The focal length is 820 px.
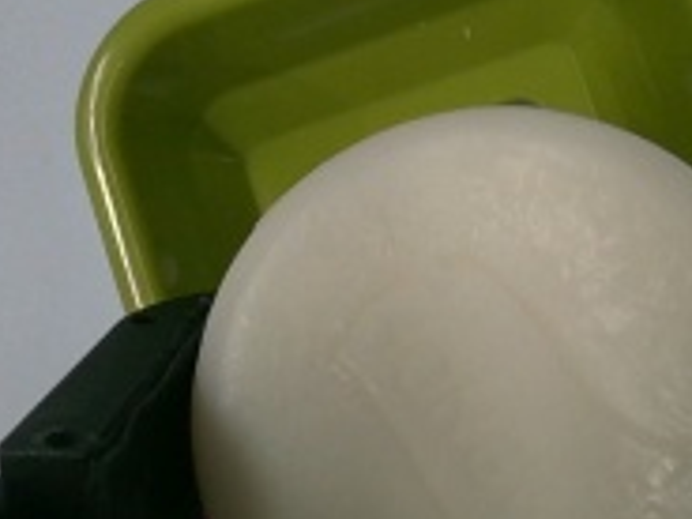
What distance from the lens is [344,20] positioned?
0.122 metres

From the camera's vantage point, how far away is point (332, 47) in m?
0.127

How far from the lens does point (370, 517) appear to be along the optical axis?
72 mm

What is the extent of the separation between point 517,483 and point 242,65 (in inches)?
3.14

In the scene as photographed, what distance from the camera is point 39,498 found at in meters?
0.066

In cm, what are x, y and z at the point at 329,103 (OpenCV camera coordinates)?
(-0.2, -2.5, 13.4)

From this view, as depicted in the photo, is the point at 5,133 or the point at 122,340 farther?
the point at 5,133

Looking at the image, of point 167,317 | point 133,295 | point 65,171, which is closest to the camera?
point 167,317

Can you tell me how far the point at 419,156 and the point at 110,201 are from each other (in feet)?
0.175

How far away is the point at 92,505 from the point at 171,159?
6.8 centimetres

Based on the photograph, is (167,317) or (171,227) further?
(171,227)

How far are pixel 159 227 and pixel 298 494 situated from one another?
0.055 m

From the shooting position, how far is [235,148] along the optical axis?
0.443 feet

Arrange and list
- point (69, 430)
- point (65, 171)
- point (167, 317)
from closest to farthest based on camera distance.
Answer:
point (69, 430), point (167, 317), point (65, 171)

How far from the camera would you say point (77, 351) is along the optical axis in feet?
0.492

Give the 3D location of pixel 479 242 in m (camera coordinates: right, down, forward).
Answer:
(0.012, -0.001, 0.074)

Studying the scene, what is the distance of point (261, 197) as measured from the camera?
0.137m

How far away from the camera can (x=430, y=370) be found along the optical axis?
7.2 cm

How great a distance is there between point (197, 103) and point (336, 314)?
0.210ft

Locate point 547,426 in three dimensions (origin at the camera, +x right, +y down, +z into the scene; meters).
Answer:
(0.018, 0.015, 0.070)

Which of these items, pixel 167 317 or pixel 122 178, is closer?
pixel 167 317

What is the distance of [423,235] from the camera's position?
75 millimetres
